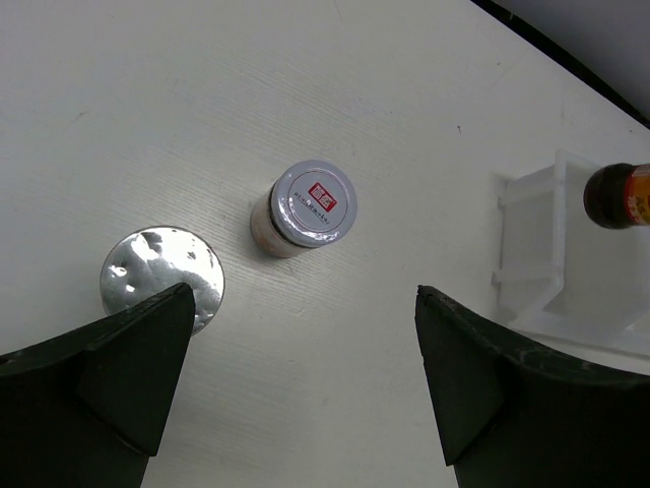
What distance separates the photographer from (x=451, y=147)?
0.44 meters

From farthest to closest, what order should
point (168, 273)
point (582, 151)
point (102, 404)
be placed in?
point (582, 151) > point (168, 273) > point (102, 404)

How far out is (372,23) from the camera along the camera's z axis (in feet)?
1.40

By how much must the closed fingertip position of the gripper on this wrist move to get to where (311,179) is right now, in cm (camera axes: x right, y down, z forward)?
(0.1, -6.4, 12.8)

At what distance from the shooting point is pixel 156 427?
117 mm

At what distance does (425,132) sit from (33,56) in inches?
14.32

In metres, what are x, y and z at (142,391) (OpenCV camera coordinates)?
(-0.047, 0.039, 0.107)

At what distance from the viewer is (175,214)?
0.33 meters

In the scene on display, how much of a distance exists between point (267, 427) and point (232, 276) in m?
0.13

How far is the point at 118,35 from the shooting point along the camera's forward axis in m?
0.34

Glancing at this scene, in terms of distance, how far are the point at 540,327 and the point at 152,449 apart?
41.7 centimetres

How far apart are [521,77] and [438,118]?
149 millimetres

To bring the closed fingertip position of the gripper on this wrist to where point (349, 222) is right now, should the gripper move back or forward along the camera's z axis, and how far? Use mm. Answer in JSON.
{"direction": "forward", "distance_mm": 134}

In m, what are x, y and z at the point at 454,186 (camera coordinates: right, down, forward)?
(0.151, -0.067, 0.437)

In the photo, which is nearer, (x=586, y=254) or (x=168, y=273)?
(x=168, y=273)

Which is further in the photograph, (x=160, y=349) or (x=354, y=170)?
(x=354, y=170)

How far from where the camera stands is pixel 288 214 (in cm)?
26.9

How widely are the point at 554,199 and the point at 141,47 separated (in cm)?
40.8

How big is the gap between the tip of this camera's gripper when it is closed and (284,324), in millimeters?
211

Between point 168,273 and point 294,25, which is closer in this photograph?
point 168,273

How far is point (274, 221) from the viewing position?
0.902 feet

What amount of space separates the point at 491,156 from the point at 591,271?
6.76 inches

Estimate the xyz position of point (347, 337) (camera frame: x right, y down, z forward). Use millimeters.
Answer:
(28, 83, 372)

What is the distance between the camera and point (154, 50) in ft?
1.13

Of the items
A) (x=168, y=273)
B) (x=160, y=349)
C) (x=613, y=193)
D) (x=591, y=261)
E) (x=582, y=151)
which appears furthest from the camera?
(x=582, y=151)

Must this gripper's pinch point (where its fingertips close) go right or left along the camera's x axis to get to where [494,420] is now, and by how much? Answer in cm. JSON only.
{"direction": "right", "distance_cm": 4.2}

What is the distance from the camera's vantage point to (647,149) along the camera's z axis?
566mm
